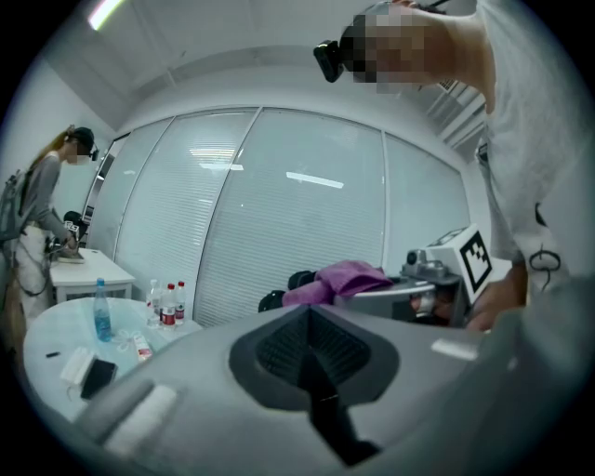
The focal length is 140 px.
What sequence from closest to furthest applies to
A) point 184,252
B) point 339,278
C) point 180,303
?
point 339,278
point 180,303
point 184,252

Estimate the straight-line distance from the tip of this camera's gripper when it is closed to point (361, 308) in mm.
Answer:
49

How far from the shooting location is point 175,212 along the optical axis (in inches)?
32.38

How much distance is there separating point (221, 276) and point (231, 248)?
0.595 ft

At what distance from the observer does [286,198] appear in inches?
34.30

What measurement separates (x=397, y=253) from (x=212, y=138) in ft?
5.648

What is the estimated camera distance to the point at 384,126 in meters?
1.031

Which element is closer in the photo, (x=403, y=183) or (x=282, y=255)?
(x=282, y=255)

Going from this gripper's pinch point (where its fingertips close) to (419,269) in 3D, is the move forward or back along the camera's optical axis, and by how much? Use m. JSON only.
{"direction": "forward", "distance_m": 0.034}

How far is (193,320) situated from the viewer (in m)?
0.672

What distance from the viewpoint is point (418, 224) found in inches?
35.00

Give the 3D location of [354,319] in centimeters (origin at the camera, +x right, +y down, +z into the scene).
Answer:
(3.3, 5.4, 7.9)

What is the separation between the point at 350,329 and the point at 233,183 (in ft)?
3.390

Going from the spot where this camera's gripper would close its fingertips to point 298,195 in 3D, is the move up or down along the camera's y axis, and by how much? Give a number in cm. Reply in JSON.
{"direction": "up", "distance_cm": 30.8}

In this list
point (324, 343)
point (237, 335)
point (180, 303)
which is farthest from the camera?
point (180, 303)

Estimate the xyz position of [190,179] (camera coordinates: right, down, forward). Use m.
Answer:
(-0.870, -0.431, 0.874)

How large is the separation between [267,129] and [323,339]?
1329 millimetres

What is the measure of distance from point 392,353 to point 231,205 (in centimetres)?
98.0

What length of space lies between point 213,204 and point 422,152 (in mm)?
1921

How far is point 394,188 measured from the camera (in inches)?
36.69

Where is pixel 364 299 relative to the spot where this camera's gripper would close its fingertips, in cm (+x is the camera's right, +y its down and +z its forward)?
(4.9, 0.6, 0.6)

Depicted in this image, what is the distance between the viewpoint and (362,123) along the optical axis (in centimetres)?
100.6

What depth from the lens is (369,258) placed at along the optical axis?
0.829m

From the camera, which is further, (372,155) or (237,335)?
(372,155)

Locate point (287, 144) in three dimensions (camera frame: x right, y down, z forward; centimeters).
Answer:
(-11.2, -68.8, 95.0)

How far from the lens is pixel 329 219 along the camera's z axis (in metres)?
0.860

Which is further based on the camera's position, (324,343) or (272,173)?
(272,173)
